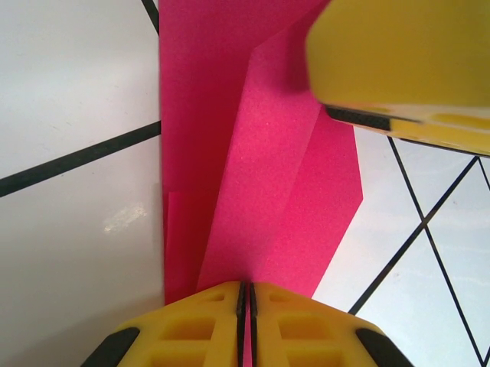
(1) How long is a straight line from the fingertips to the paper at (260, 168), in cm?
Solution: 4.1 centimeters
